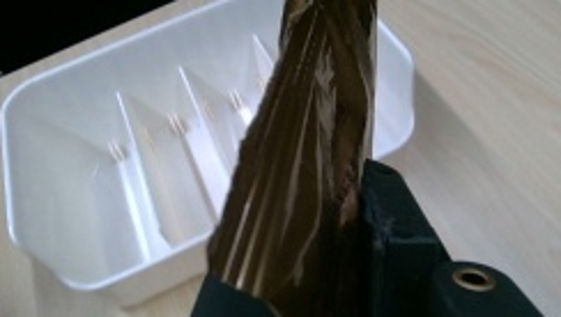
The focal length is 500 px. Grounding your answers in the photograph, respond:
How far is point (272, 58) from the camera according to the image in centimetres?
35.9

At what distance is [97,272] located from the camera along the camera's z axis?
317 mm

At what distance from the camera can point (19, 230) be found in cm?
25.7

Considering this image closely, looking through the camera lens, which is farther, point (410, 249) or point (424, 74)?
point (424, 74)

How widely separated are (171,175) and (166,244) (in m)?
0.056

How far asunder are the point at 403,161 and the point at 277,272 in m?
0.297

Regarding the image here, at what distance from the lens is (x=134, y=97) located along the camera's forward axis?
0.362 m

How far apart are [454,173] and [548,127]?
0.075m

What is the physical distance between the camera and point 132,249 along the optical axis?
0.343 meters

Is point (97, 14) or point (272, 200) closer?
point (272, 200)

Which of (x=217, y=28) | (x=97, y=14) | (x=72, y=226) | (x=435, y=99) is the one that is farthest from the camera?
(x=97, y=14)

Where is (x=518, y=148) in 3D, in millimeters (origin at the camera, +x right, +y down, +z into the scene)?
(161, -7, 337)

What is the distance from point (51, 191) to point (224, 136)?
0.123 metres

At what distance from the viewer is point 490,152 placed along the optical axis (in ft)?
1.112

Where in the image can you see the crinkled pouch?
[311, 148]

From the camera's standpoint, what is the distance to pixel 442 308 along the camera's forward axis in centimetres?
6.8

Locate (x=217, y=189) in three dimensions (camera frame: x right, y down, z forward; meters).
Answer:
(-0.045, 0.022, 0.356)

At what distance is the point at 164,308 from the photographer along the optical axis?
1.030 feet
